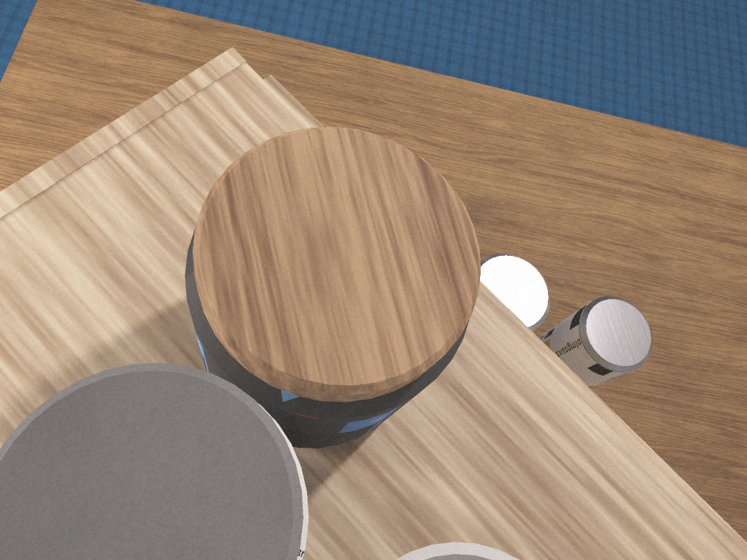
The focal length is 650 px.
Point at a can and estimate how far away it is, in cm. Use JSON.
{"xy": [602, 340], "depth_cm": 53.9}
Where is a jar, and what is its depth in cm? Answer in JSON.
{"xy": [331, 279], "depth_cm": 18.0}
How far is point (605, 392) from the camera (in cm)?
65.6
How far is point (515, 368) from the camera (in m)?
0.287
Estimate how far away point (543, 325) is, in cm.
67.0
